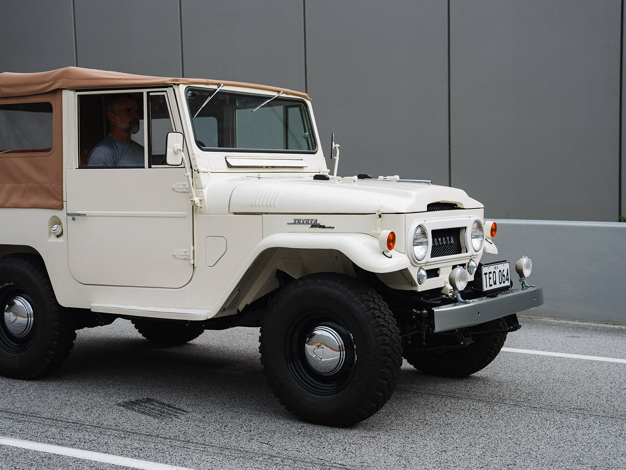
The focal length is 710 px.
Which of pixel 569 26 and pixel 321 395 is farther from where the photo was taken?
pixel 569 26

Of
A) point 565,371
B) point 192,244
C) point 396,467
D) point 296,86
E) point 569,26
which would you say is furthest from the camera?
point 296,86

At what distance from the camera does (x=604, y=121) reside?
31.6 feet

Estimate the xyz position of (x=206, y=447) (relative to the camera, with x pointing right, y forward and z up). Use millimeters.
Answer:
(-634, 4188, -1261)

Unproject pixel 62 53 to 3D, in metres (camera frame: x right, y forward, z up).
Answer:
(-5.04, 14.08, 3.64)

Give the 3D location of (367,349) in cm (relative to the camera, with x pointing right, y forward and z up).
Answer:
(33, 424, -68)

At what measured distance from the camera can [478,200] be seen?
34.3ft

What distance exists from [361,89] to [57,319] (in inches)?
274

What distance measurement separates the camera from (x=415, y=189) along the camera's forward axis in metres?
4.71

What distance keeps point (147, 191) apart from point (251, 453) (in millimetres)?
2064

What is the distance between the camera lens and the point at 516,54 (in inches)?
396

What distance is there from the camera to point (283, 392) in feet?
15.0

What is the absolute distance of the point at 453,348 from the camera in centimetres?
493

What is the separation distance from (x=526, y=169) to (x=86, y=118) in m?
6.71

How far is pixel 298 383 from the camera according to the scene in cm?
455

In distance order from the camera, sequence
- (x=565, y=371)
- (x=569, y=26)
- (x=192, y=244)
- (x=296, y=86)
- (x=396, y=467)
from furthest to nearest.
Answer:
(x=296, y=86) > (x=569, y=26) > (x=565, y=371) > (x=192, y=244) > (x=396, y=467)

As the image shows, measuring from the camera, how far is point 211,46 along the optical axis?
12.4 meters

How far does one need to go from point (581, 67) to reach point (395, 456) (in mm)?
7382

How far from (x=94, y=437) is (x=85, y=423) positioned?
1.00 ft

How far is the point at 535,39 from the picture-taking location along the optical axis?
32.5 feet

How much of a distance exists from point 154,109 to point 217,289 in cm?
140

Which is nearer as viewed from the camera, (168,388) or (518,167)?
(168,388)
